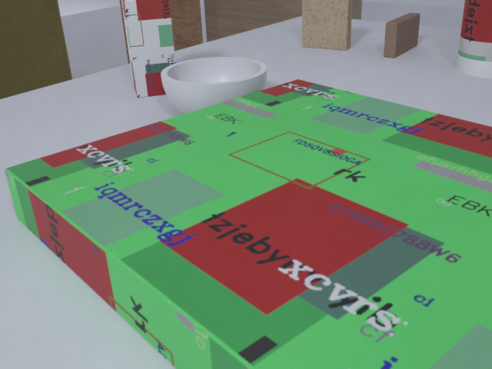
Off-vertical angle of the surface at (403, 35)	0°
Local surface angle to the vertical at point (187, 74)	12°
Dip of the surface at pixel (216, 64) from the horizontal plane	85°
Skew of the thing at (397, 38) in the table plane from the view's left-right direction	54°
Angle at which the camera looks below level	26°
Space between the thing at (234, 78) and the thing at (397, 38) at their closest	0.186 metres
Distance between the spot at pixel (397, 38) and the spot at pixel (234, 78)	0.205 metres
